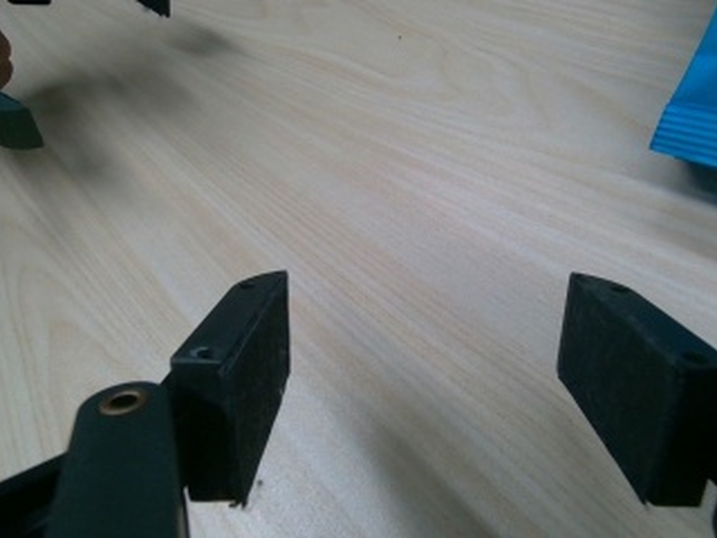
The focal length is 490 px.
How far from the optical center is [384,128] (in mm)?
185

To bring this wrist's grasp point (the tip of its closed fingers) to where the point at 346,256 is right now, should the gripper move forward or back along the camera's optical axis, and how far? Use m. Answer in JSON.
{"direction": "forward", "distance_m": 0.043}

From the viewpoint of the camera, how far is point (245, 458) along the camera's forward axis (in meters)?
0.072

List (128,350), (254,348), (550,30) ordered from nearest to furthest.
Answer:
(254,348)
(128,350)
(550,30)

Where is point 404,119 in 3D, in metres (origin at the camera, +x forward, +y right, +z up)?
(0.185, 0.018, 0.057)

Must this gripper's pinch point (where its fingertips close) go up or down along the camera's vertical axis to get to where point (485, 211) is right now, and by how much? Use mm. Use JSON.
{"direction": "up", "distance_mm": 24}

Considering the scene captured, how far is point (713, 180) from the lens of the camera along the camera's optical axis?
131 millimetres

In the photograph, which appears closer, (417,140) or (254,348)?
(254,348)

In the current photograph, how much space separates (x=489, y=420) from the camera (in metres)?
0.114

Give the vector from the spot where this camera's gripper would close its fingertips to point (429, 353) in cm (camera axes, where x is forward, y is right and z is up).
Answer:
(1.6, 0.5, -1.6)

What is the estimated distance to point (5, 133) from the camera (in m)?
0.180

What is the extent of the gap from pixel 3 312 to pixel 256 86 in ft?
0.461

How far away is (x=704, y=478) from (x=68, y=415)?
16.3cm

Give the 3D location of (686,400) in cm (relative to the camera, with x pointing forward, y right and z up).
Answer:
(6.2, 4.4, -1.7)

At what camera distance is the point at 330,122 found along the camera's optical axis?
0.646ft

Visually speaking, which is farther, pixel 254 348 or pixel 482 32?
pixel 482 32

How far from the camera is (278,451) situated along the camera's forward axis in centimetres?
12.6

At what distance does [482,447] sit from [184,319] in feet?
0.334

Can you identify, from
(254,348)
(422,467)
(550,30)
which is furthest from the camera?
(550,30)

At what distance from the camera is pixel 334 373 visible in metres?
0.133

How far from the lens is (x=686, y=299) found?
0.115 m

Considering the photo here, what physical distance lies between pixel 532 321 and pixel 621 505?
4.5 cm

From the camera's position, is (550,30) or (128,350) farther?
(550,30)

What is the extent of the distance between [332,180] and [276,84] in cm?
7.7

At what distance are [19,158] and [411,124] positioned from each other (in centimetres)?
21.1

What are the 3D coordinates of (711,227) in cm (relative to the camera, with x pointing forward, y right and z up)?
(12.3, 9.3, 1.1)

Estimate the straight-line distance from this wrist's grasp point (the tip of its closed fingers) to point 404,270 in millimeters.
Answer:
34
